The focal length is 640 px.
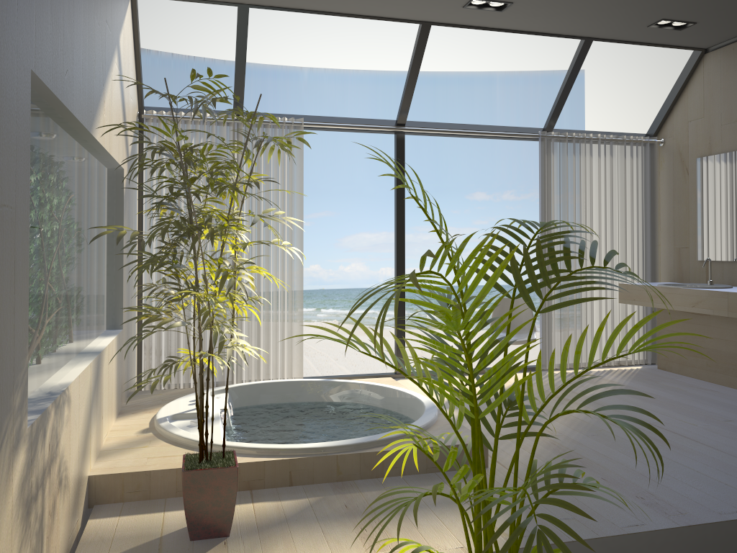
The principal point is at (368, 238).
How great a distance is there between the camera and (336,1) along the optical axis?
14.2 feet

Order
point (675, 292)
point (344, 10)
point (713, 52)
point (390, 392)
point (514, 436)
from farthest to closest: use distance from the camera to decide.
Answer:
point (713, 52) → point (675, 292) → point (344, 10) → point (390, 392) → point (514, 436)

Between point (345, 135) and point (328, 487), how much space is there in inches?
526

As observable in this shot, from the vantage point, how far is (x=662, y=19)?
15.3ft

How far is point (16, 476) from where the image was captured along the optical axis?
161 centimetres

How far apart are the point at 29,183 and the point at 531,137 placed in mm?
4635

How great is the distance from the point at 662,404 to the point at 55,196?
13.2ft

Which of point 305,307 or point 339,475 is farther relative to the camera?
point 305,307

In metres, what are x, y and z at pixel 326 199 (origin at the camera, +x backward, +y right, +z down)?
(-15.60, -1.03, -0.96)

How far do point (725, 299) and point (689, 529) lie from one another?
8.18 feet

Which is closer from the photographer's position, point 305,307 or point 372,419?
point 372,419

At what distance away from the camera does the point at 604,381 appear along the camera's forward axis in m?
5.18

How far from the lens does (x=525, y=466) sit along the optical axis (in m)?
3.13

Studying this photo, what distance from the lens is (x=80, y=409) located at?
249 cm

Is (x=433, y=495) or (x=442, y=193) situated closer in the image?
(x=433, y=495)

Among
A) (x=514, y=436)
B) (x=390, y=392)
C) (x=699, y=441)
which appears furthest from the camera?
(x=390, y=392)

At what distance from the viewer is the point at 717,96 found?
524 cm

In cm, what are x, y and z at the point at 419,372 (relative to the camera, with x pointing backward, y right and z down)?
(-148, 12, 31)

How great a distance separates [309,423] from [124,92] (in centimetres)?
230

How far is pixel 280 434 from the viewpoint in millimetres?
3619

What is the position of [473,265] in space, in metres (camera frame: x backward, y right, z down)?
(-1.36, 0.23, 0.06)

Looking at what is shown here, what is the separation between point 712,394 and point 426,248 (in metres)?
11.2

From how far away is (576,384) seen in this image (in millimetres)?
1465
